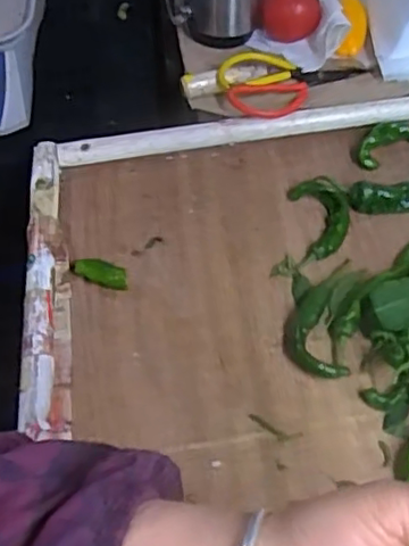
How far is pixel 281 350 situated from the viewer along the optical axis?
0.591 m

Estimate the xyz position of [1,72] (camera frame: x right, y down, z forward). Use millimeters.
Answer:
(-224, -222, 742)

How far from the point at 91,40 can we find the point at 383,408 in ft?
2.010

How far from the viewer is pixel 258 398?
57.1cm

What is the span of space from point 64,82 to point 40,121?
8.9 cm

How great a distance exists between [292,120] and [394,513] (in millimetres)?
502

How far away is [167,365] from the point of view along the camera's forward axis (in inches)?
23.11

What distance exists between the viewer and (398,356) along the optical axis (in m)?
0.534

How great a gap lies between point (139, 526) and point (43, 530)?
0.040 meters

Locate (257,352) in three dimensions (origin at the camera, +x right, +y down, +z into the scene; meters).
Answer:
(0.045, 0.064, 0.593)

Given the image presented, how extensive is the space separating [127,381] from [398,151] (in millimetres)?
356

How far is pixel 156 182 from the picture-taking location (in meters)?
0.701

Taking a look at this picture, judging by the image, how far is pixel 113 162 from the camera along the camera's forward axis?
2.337 ft

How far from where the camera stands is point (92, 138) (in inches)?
27.71

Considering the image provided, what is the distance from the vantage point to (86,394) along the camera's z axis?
57.8 cm

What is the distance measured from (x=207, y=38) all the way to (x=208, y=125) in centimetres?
15.0

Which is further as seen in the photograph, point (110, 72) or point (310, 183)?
point (110, 72)

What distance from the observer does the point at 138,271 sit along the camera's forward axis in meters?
0.640

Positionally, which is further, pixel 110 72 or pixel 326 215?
pixel 110 72

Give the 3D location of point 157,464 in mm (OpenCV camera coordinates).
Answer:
(-22, 89, 347)
